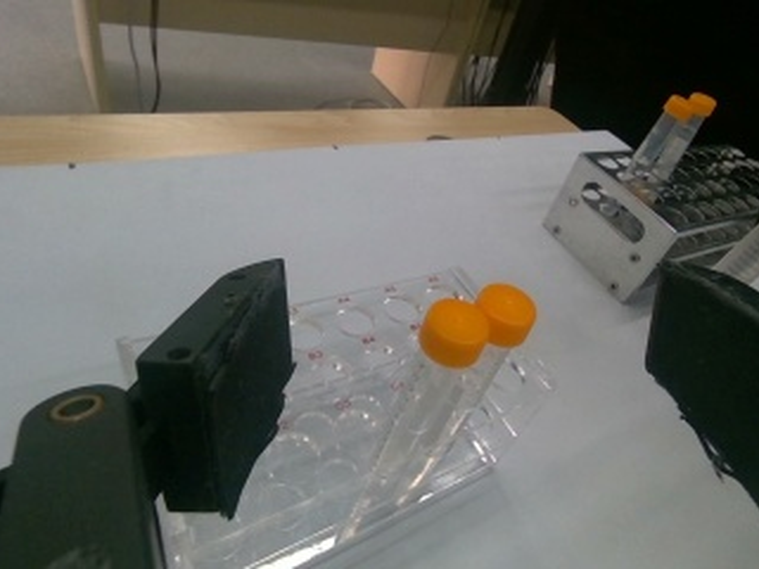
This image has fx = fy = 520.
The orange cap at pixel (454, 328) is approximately 19 millimeters in width.
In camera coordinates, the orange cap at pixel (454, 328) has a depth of 157 millimeters.
